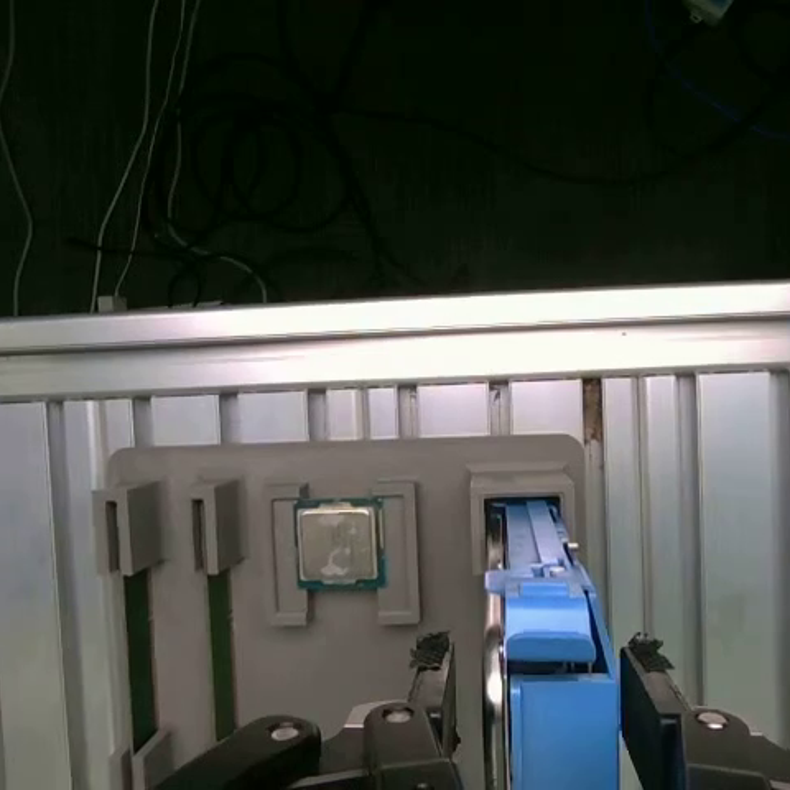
[request] Does the processor chip located at 336,534 stretch wider than 20 millimeters? (yes/no)
[reply] yes
[request] Along the viewing direction, how far away is the processor chip located at 336,534?
[reply] Its depth is about 266 millimeters.
